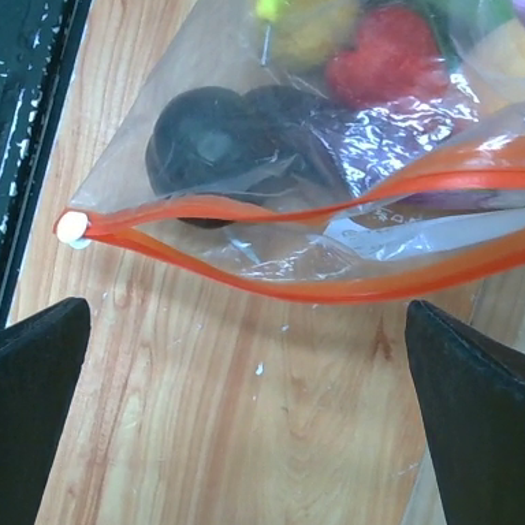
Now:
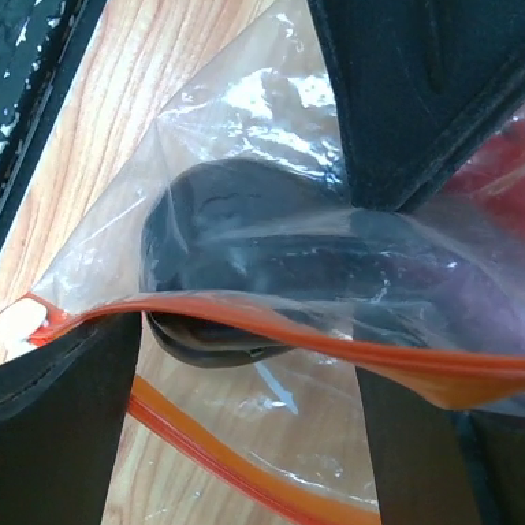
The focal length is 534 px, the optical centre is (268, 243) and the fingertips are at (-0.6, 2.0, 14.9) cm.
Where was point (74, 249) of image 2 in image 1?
[97, 170]
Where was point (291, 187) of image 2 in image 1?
[236, 99]
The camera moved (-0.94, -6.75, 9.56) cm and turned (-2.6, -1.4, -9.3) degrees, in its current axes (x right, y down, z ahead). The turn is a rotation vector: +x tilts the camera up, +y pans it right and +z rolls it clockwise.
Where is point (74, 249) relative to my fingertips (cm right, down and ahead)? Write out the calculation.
In image 1: (97, 170)
Lens distortion: small
Without the rotation = (97, 170) rotated by (2.6, 1.4, 9.3) degrees = (126, 120)
Disparity in y = 120 - 249 = -129 px
Pixels from centre = 120 - 243 = -123 px
Depth = (focal length · move down - pixels from centre · move ahead) / disparity = (534 · (-6.75) - (-123) · 9.56) / (-129) = (-3604.5 - (-1175.88)) / (-129) = -2428.62 / (-129) = 18.8 cm
Right of the camera = (x - centre x) · depth / focal length = (74 - 268) · 18.8 / 534 = -6.8 cm
Down from the camera = (y - centre y) · depth / focal length = (249 - 243) · 18.8 / 534 = 0.2 cm
From the fingertips = (right, down, depth) - fingertips = (-6.8, 0.2, 18.8) - (-0.6, 2.0, 14.9) = (-6.2, -1.8, 3.9) cm
If I closed now, would that point be between the fingertips? no
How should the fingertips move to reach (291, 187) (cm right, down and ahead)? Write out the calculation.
In image 1: (236, 99)
Lens distortion: small
Without the rotation = (236, 99) rotated by (2.6, 1.4, 9.3) degrees = (275, 71)
Disparity in y = 71 - 187 = -116 px
Pixels from centre = 71 - 243 = -172 px
Depth = (focal length · move down - pixels from centre · move ahead) / disparity = (534 · (-6.75) - (-172) · 9.56) / (-116) = (-3604.5 - (-1644.32)) / (-116) = -1960.18 / (-116) = 16.9 cm
Right of the camera = (x - centre x) · depth / focal length = (291 - 268) · 16.9 / 534 = 0.7 cm
Down from the camera = (y - centre y) · depth / focal length = (187 - 243) · 16.9 / 534 = -1.8 cm
From the fingertips = (right, down, depth) - fingertips = (0.7, -1.8, 16.9) - (-0.6, 2.0, 14.9) = (1.3, -3.8, 2.0) cm
If I closed now, would that point be between the fingertips? no
